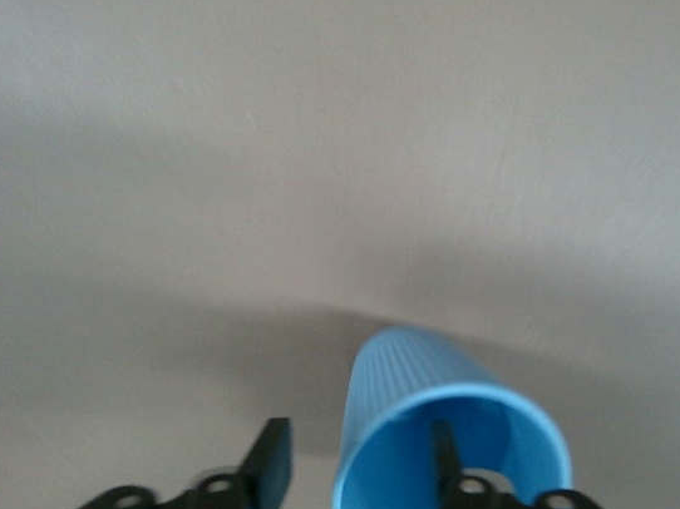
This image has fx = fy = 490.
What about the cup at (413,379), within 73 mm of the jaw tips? Yes
